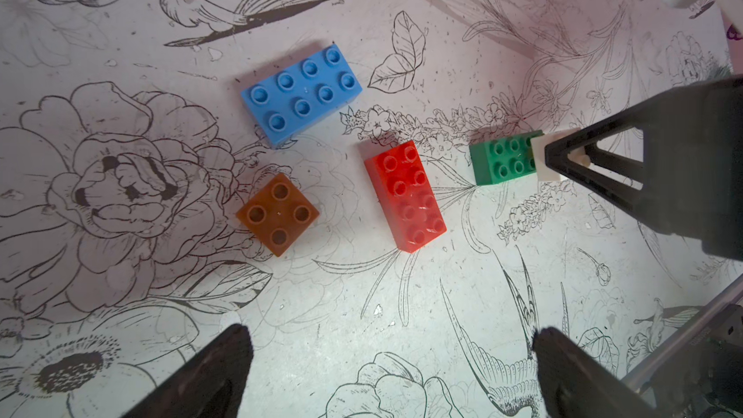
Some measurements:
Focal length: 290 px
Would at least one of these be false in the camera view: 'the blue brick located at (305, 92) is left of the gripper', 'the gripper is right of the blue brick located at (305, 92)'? no
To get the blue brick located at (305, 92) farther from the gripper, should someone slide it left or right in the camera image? left
